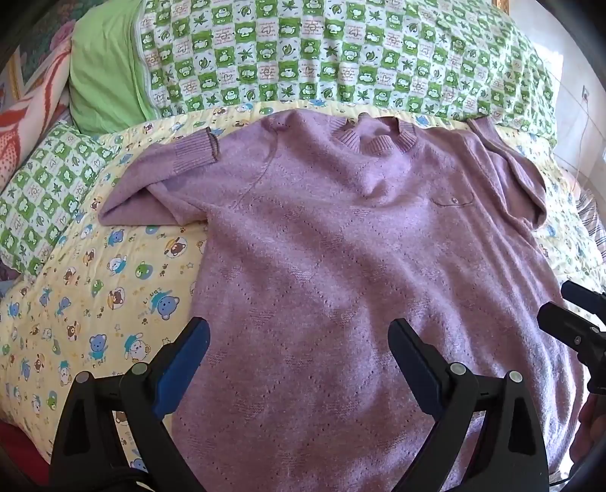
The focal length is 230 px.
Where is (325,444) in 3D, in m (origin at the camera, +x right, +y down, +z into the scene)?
(0.022, 0.157, 0.143)

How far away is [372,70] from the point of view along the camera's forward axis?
0.354 meters

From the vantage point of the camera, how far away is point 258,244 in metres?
0.256

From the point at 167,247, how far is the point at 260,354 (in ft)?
0.620

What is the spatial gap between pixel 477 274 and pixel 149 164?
0.510m

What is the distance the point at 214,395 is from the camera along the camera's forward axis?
0.169 metres

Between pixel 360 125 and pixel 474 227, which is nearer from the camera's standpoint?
pixel 474 227

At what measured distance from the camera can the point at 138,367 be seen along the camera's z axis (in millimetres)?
64

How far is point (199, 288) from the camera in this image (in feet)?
0.759

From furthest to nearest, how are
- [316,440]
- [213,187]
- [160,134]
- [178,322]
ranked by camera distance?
1. [160,134]
2. [213,187]
3. [178,322]
4. [316,440]

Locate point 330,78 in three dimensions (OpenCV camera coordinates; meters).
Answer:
(0.067, -0.363, 0.381)

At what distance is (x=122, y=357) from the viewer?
184mm

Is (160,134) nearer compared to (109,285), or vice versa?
(109,285)

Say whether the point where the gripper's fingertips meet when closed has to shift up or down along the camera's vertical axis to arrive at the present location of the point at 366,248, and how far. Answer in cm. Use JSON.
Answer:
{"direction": "up", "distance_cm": 4.1}

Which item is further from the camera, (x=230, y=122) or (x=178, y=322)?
(x=230, y=122)

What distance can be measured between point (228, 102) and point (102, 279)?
462 mm

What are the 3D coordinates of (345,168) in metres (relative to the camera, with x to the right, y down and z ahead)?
(0.066, -0.119, 0.310)

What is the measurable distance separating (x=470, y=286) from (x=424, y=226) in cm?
9.7

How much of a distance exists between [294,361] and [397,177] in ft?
0.964

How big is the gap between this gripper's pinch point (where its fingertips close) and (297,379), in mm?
91

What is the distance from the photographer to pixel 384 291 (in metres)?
0.229

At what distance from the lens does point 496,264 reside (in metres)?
0.222

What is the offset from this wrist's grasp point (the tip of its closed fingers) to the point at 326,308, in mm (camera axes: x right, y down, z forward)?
(27, 18, 89)

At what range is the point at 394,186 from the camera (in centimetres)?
31.3

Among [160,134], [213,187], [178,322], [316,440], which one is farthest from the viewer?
[160,134]

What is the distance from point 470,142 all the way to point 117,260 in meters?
0.659

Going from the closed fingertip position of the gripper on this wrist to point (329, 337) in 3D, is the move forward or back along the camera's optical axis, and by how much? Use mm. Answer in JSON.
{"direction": "forward", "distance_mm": 72}
